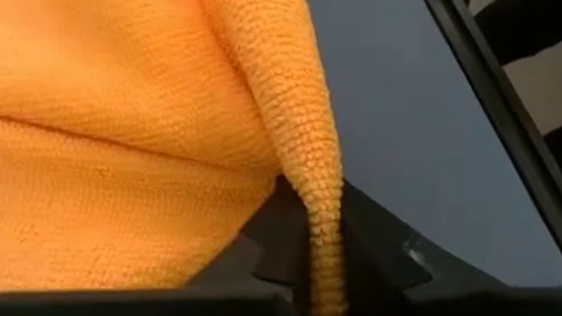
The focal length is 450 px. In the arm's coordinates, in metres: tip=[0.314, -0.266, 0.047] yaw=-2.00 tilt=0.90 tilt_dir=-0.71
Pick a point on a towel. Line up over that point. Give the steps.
Towel: at (304, 193)
Where the gripper would land: (267, 238)
Gap right in the image ≈ -0.010 m, ignoring height (the point only appears right of the landing spot because of the viewpoint)
Gap up in the image ≈ -0.005 m, ignoring height (the point only appears above the landing spot because of the viewpoint)
Image right, in the arm's axes = (cos(yaw), sin(yaw)) = (cos(-2.00), sin(-2.00)) = (-0.416, -0.909)
Image up, in the arm's axes = (-sin(yaw), cos(yaw)) = (0.909, -0.416)
Move = gap right · image right + gap up · image up = -0.010 · (-0.416, -0.909) + (-0.005) · (0.909, -0.416) = (0.000, 0.011) m
Target = tip + move = (0.314, -0.266) + (0.000, 0.011) = (0.314, -0.255) m
Distance to move = √(0.000² + 0.011²) = 0.011 m
Lined up already (within 0.02 m)? 0.011 < 0.02, so yes
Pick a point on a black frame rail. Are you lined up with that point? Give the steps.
Black frame rail: at (478, 48)
Where the gripper would land: (267, 238)
Gap right in the image ≈ 0.097 m
Gap up in the image ≈ 0.091 m
Image right, in the arm's axes = (cos(yaw), sin(yaw)) = (cos(-2.00), sin(-2.00)) = (-0.416, -0.909)
Image up, in the arm's axes = (-sin(yaw), cos(yaw)) = (0.909, -0.416)
Move = gap right · image right + gap up · image up = 0.097 · (-0.416, -0.909) + 0.091 · (0.909, -0.416) = (0.042, -0.126) m
Target = tip + move = (0.314, -0.266) + (0.042, -0.126) = (0.356, -0.392) m
Distance to move = √(0.042² + (-0.126)²) = 0.133 m
Lined up (within 0.02 m)? 0.133 ≥ 0.02, so no
